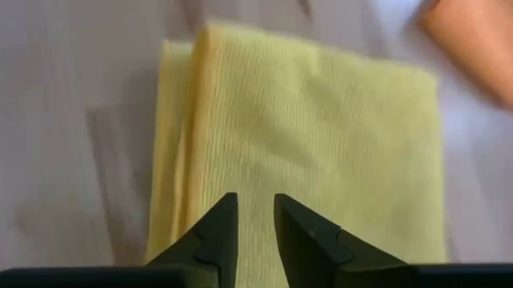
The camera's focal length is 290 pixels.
Q: Check the distance from my fingertips to the yellow towel at pixel [300, 119].
A: The fingertips are 2.1 inches from the yellow towel at pixel [300, 119].
Q: Check the distance from my fingertips to the orange towel at pixel [471, 25].
A: The fingertips are 7.0 inches from the orange towel at pixel [471, 25].
